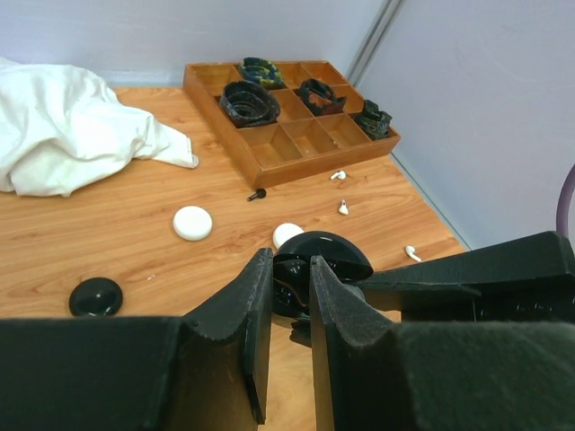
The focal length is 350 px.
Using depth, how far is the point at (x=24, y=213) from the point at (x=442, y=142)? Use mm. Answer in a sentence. The direct distance between the point at (x=24, y=213) and the point at (x=442, y=142) works out to 731 mm.
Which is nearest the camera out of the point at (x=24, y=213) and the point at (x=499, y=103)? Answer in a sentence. Of the point at (x=499, y=103) and the point at (x=24, y=213), the one nearer the lens is the point at (x=24, y=213).
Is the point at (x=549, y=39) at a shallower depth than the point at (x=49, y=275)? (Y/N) N
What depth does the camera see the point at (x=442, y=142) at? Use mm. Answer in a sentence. Looking through the camera, the point at (x=442, y=142) is about 743 mm away.
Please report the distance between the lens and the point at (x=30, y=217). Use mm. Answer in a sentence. Relative to the camera, the point at (x=30, y=217) sits at a depth of 396 mm.
